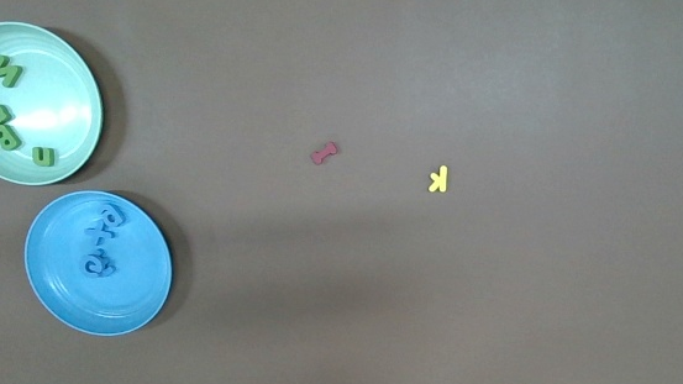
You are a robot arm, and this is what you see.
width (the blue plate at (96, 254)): 196 mm
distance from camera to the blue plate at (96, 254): 642 mm
